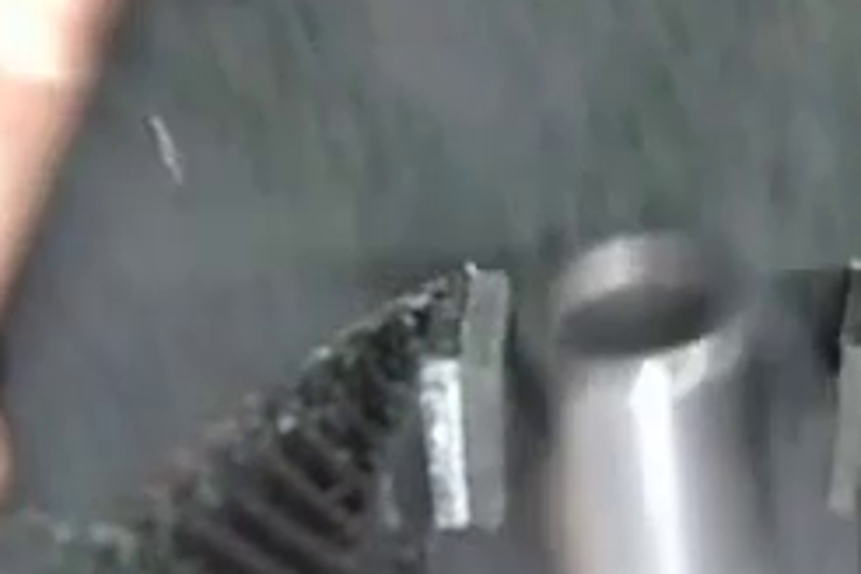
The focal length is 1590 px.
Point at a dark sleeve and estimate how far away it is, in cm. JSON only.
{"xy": [649, 502], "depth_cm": 11.7}
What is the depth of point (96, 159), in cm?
12.3
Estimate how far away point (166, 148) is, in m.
0.122
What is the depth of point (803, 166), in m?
0.121
